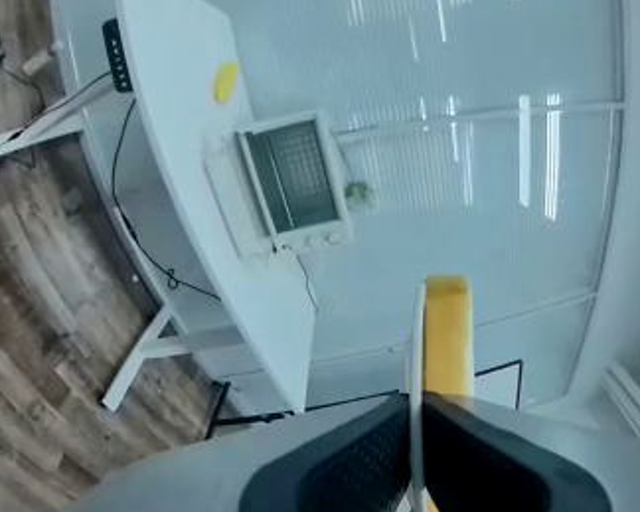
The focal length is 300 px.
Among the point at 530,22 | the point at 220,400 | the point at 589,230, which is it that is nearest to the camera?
the point at 530,22

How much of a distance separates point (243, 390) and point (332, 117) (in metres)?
1.55

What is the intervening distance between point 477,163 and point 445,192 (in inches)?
7.31

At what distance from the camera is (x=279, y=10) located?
0.91 m

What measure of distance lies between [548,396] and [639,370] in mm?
1110

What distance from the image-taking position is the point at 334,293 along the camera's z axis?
1.44 m

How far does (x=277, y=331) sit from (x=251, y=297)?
16.3 centimetres

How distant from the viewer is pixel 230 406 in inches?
69.39

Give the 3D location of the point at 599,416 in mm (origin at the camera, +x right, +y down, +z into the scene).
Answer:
(2495, 1584, 1809)

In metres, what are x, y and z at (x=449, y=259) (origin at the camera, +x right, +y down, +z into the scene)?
(0.604, 0.021, 1.312)

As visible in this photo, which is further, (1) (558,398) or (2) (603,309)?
(1) (558,398)

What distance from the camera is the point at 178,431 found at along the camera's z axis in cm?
131.3

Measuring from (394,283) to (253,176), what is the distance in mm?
819

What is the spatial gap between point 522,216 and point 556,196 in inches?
8.00

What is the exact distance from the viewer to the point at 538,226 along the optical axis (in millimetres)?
1183

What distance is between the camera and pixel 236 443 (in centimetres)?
7.5

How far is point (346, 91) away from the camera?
3.355ft

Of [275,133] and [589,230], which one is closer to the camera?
[275,133]

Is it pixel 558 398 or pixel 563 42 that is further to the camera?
pixel 558 398

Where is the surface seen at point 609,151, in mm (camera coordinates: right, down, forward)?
(1357, -521, 953)

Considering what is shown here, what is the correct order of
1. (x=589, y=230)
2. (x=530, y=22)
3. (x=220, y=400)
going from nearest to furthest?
(x=530, y=22) < (x=589, y=230) < (x=220, y=400)

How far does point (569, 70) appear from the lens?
32.78 inches

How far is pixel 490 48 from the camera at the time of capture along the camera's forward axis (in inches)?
34.08
